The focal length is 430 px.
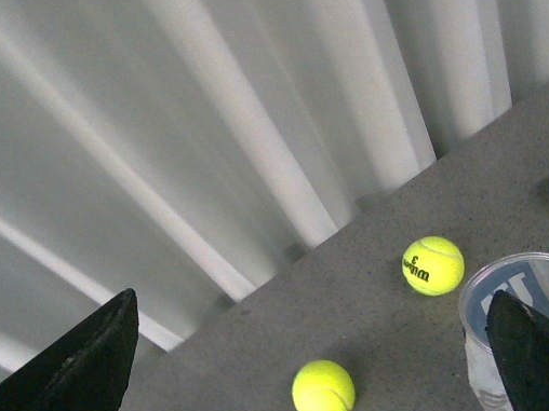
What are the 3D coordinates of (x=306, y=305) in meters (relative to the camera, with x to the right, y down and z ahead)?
(0.045, 0.142, 0.605)

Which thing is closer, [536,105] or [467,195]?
[467,195]

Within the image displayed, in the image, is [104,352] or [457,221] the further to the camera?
[457,221]

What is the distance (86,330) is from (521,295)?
0.985 ft

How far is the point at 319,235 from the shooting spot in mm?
667

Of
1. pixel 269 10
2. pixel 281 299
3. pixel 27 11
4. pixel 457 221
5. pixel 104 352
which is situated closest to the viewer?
pixel 104 352

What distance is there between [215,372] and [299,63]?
0.434m

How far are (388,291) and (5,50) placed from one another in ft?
1.655

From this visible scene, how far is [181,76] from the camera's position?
1.608 ft

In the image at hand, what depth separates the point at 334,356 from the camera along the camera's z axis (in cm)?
52.7

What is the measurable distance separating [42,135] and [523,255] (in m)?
0.475

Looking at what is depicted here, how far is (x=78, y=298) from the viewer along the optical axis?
589mm

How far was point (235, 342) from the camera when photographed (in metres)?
0.622

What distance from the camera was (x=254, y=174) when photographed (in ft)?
1.939

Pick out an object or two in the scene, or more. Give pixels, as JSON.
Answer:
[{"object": "can", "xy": [494, 382]}]

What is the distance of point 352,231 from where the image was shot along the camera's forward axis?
66.6 cm

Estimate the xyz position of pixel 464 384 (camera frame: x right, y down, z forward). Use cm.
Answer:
(19.4, 18.3, 43.5)

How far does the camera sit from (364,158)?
0.658 metres
